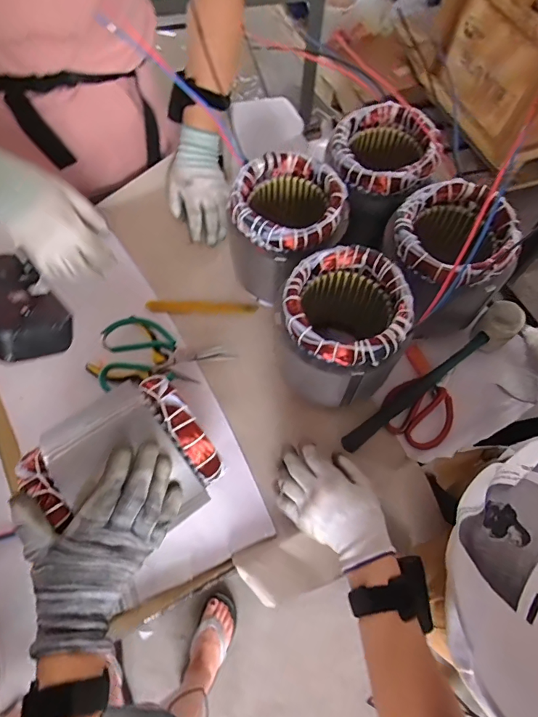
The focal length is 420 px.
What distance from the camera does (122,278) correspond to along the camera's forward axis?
2.042 ft

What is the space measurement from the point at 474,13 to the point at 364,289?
2135mm

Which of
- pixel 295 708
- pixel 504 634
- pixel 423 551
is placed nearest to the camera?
pixel 504 634

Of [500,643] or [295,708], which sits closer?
[500,643]

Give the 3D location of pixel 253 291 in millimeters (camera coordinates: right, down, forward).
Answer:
(-24, -99, 624)

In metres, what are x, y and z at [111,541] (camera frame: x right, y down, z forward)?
(-0.132, 0.153, 0.346)

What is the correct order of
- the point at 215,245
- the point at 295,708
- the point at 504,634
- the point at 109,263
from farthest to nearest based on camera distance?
the point at 295,708 → the point at 215,245 → the point at 109,263 → the point at 504,634

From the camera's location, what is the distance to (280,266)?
52.2cm

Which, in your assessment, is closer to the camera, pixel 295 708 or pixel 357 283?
pixel 357 283

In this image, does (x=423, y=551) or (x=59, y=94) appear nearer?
(x=423, y=551)

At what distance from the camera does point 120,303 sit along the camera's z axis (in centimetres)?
60.8

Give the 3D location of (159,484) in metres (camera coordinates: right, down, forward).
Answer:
(-0.096, 0.110, 0.363)

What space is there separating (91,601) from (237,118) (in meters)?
0.763

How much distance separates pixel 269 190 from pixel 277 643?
118.1 centimetres

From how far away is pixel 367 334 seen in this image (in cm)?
59.2

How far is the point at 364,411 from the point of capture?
21.76 inches

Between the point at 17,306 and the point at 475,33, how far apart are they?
2391 mm

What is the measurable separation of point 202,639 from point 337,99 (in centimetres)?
256.9

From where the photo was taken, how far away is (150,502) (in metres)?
0.360

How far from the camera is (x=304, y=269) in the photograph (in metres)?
0.472

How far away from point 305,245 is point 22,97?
0.417m

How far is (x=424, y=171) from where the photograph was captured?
0.547 m

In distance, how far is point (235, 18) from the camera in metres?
0.612
